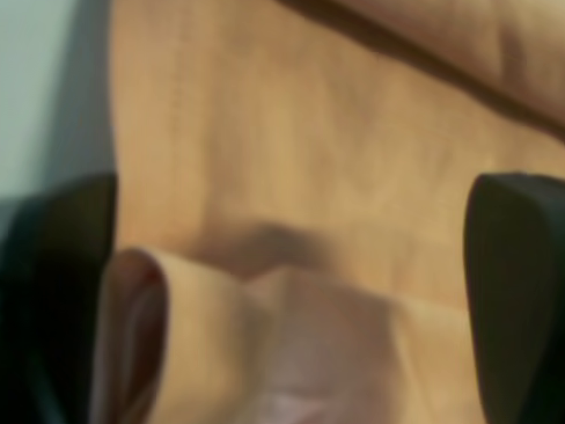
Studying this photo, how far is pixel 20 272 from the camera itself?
0.08 metres

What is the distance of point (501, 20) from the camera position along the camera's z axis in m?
0.14

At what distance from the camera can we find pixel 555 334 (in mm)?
75

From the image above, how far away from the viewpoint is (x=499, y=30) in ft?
0.46

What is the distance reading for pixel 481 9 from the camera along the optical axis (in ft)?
0.46

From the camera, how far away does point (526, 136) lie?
0.14m

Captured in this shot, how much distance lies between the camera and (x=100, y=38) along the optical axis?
0.405ft

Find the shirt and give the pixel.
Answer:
(281,121)

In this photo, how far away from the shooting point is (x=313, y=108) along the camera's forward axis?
0.12 m
